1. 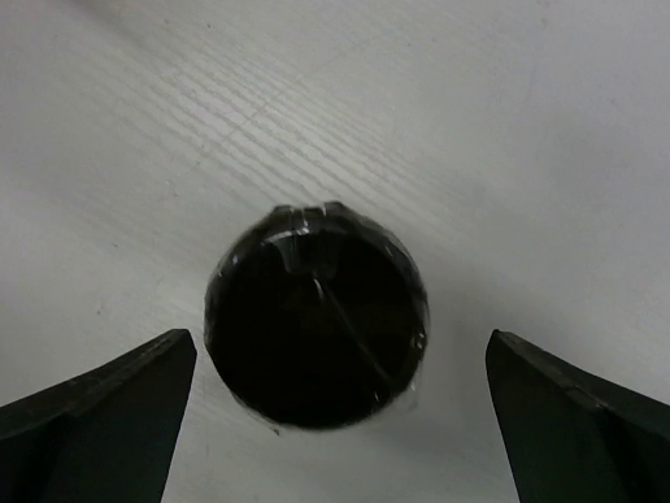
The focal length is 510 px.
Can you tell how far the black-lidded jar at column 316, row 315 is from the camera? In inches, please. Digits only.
3.5
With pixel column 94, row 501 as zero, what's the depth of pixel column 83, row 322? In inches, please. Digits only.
4.0
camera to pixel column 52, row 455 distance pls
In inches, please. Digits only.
3.1
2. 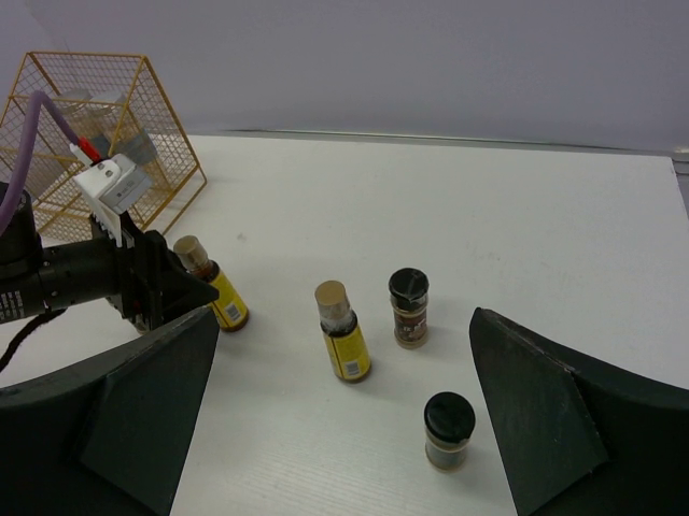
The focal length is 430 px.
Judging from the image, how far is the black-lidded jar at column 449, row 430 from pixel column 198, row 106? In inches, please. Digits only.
31.6
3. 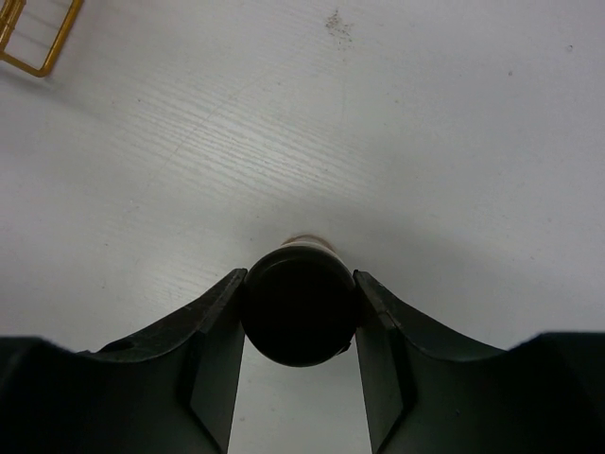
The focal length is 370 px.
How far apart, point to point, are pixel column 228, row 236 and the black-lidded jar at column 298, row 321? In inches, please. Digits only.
4.5
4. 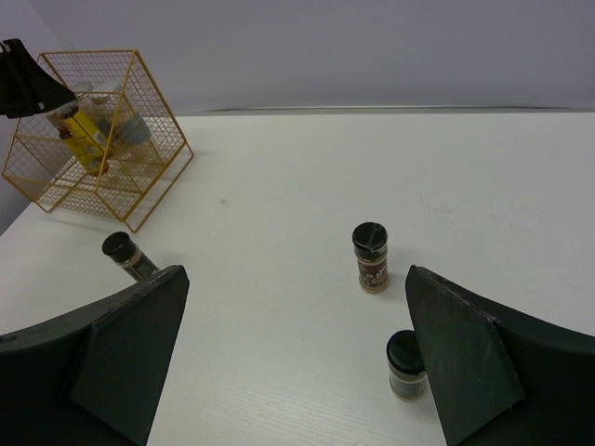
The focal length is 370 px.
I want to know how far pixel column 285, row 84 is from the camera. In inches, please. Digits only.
30.9
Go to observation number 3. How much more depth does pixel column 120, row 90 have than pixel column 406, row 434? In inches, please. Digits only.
5.6
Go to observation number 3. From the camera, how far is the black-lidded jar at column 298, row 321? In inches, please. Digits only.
4.7
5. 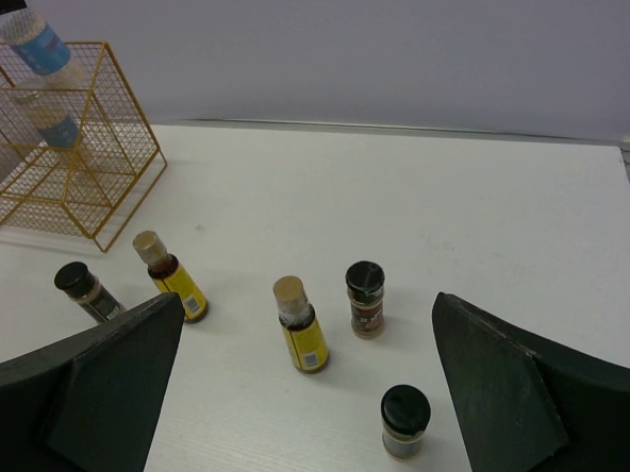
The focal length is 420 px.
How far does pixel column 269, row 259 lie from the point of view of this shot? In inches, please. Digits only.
23.5
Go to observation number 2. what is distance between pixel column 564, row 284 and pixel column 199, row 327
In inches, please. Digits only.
19.7
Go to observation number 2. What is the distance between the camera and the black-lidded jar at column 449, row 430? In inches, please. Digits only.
13.1
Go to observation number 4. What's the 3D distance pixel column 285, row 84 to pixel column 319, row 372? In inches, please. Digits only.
23.2
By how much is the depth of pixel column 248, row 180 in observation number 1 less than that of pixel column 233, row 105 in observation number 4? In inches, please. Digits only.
26.9
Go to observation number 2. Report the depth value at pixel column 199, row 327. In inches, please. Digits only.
5.2
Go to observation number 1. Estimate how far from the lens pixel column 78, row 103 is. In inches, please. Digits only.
7.4
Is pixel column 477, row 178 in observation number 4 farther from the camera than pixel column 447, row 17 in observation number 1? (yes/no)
Yes.
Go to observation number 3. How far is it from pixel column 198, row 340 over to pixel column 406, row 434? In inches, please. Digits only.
1.8
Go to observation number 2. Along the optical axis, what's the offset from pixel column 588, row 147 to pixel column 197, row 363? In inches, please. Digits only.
-22.3
